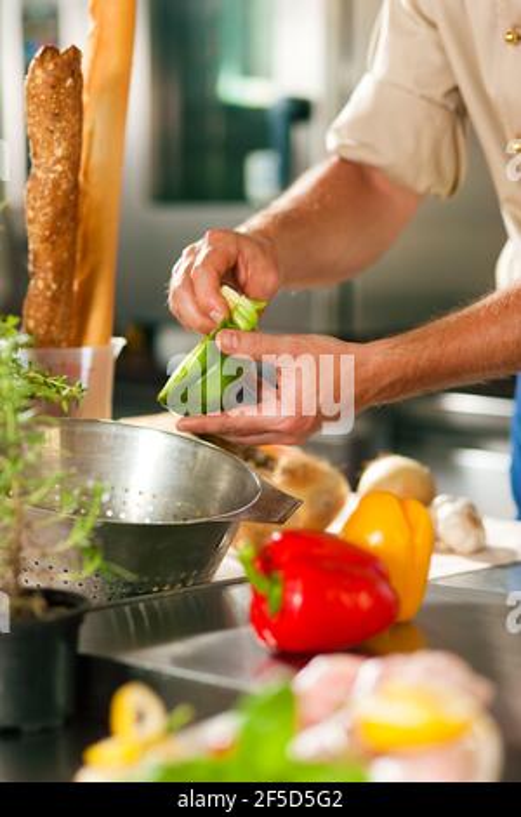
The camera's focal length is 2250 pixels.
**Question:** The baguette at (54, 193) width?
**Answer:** 0.06 metres

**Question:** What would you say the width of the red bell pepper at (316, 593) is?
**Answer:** 0.09 metres

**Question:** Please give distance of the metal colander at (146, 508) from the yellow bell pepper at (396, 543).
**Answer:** 0.35 metres

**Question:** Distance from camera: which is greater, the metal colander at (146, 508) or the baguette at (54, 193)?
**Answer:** the baguette

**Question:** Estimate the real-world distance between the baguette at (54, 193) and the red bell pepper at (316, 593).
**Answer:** 0.87 metres

